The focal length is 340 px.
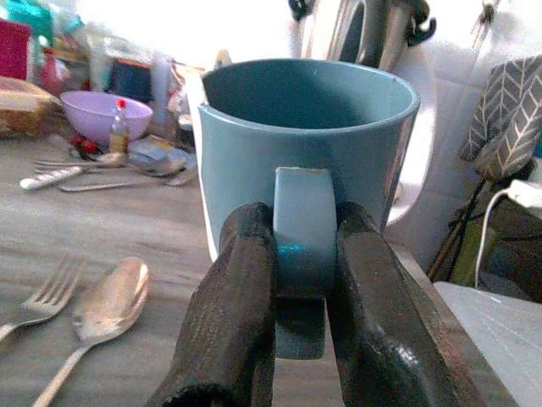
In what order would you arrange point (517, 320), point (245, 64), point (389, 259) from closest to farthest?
point (389, 259), point (245, 64), point (517, 320)

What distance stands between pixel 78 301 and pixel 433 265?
2.378 ft

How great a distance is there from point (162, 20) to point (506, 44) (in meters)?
0.723

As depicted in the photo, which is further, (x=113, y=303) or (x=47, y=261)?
(x=47, y=261)

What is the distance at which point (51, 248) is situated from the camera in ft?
0.912

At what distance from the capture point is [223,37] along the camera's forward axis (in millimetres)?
700

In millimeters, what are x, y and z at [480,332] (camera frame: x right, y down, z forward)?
(201, 127, 322)

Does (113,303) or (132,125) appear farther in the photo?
(132,125)

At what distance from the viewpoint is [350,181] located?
0.095 meters

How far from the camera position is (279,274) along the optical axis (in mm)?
75

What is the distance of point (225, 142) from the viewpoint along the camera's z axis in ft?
0.313

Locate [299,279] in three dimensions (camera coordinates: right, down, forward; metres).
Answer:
(0.007, 0.018, 0.074)

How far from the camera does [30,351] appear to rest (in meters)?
0.189

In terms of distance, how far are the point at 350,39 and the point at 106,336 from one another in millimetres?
441

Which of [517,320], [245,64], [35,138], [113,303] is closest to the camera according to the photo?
[245,64]

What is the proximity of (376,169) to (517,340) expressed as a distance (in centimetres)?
33.8

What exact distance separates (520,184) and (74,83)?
790 millimetres

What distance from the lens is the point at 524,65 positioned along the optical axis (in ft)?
2.076

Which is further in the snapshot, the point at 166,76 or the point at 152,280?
the point at 166,76

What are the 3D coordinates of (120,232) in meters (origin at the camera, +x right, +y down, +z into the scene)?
(-0.140, 0.033, 0.326)

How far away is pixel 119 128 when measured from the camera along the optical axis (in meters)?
0.522

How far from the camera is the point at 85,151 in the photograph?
0.508 m

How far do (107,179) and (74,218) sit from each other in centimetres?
11.3
